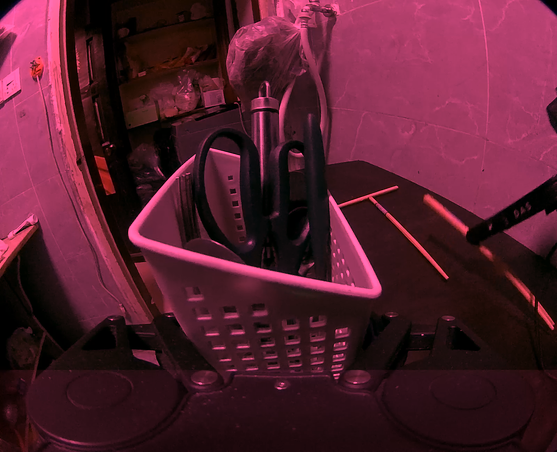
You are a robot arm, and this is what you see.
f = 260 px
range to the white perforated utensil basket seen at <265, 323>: 7.9 cm
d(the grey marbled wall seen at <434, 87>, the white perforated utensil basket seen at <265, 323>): 54.4 cm
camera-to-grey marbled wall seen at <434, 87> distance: 38.2 cm
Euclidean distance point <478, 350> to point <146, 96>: 218.1 cm
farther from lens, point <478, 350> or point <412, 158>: point <412, 158>
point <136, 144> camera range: 166.2 cm
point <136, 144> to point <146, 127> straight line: 15.2 cm
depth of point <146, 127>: 163.1 cm
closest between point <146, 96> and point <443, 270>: point <443, 270>
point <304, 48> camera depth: 58.1 cm
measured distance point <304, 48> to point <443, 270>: 66.3 cm
